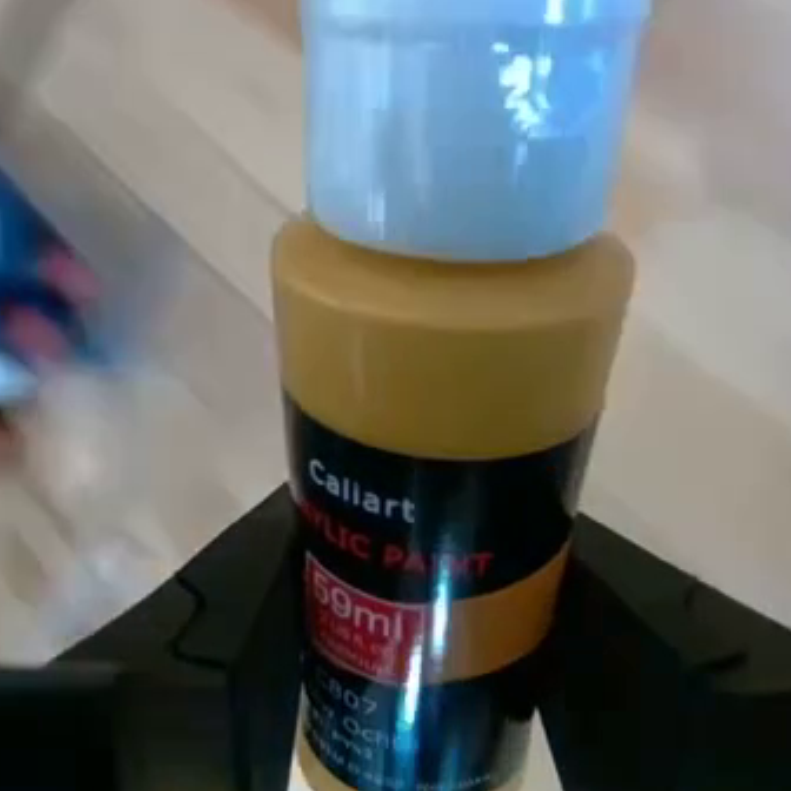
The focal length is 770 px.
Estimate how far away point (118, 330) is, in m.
0.316
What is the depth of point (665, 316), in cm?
21.2
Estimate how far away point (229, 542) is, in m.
0.085
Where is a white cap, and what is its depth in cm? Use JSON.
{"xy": [476, 100], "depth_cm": 5.7}
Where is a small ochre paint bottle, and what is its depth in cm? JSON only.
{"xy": [455, 406], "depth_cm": 6.5}
